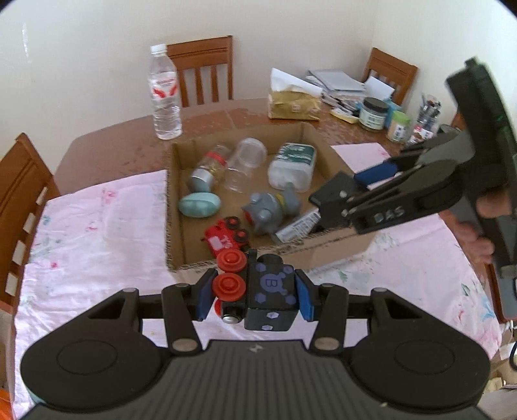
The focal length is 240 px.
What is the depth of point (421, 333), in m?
0.06
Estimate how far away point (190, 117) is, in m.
0.58
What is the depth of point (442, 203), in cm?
10.9
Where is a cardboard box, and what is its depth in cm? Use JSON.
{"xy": [320, 251], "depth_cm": 26.4}
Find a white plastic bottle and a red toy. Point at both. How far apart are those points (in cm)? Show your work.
White plastic bottle: pixel (164, 86), depth ≈ 41.2 cm
Red toy: pixel (225, 235), depth ≈ 28.4 cm
Gap across the image ≈ 32.3 cm
Depth gap = 41.2 − 28.4 = 12.8 cm
Straight-line distance = √(gap across the image² + depth gap²) = √(32.3² + 12.8²) = 34.7 cm
